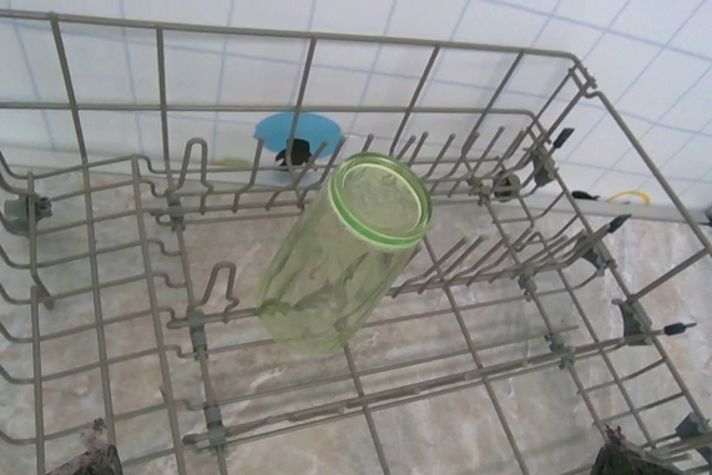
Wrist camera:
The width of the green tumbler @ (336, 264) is three inches.
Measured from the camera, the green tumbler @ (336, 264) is eleven inches away.
